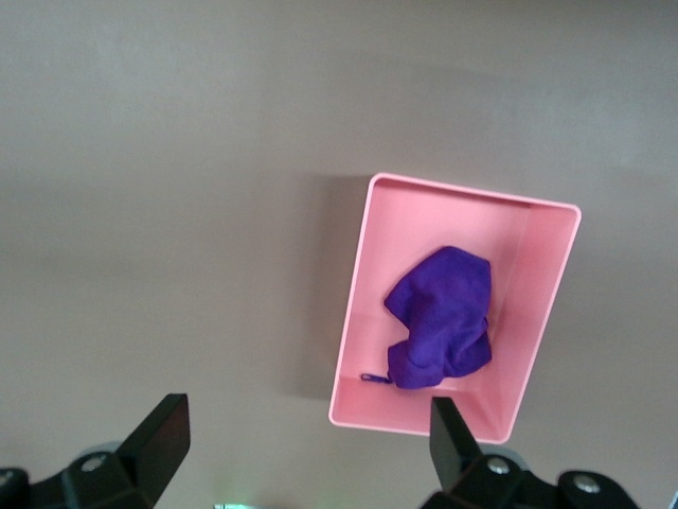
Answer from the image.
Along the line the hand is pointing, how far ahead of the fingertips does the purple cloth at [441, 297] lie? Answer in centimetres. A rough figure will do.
Still 38 centimetres.
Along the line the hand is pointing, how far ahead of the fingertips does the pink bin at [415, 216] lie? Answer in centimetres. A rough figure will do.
Still 40 centimetres.
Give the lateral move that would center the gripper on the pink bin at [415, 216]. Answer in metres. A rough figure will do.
For the pink bin at [415, 216]: 0.11 metres to the right.
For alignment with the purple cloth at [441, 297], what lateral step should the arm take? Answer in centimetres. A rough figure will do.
15 centimetres to the right.
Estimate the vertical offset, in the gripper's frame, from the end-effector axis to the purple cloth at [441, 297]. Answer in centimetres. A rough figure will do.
The up/down offset of the purple cloth at [441, 297] from the tool axis, in the gripper's frame, is 4 centimetres down.
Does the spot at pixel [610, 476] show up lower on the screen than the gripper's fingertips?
Yes.
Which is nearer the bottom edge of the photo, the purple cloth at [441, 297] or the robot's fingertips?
The robot's fingertips are nearer the bottom of the photo than the purple cloth at [441, 297].
